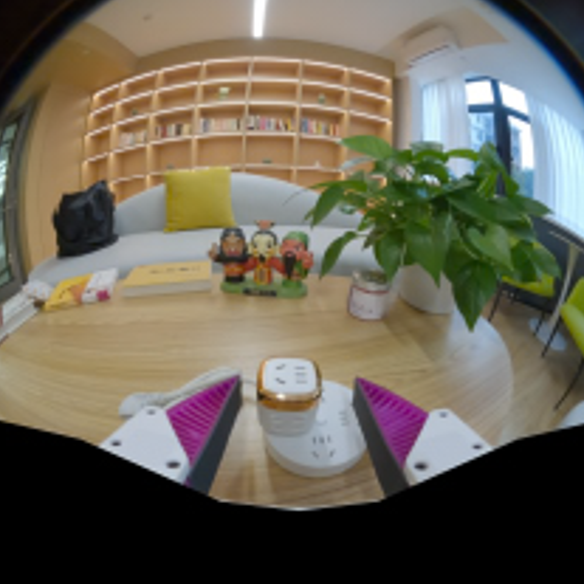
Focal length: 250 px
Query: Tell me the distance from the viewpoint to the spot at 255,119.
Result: 2233 mm
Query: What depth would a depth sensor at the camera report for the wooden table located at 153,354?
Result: 300 mm
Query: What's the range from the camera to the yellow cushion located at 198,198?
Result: 1203 mm
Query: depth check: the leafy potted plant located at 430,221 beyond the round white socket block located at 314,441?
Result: Yes
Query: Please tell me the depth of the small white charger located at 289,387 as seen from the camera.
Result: 156 mm
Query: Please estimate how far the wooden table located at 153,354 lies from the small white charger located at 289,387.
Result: 241 mm
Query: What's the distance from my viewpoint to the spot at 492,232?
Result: 196 mm
